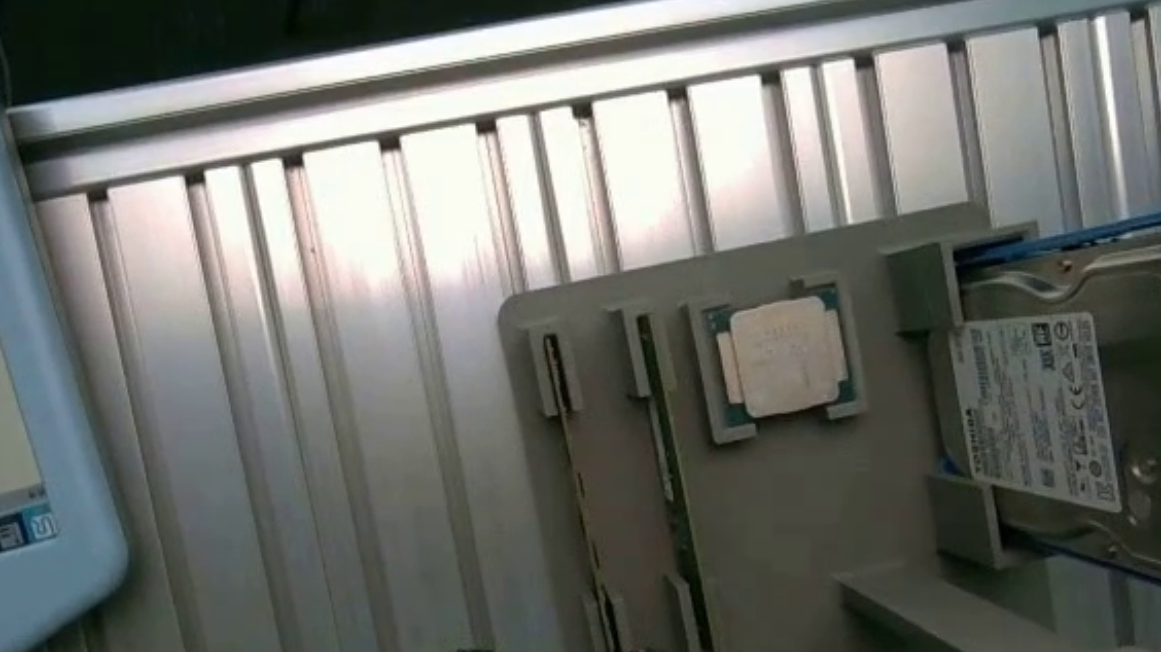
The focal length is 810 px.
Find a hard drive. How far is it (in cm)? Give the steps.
Position in the image: (1050, 385)
Opposite edges: (1048, 239), (1048, 548)
Size in the image = 548 − 239 = 309 px
Actual size ≈ 10.6 cm
Depth = focal length × actual size / size in the image = 810 × 10.6 / 309 = 27.8 cm
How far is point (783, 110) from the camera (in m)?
0.337
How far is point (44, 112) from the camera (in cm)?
32.0
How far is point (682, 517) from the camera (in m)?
0.318
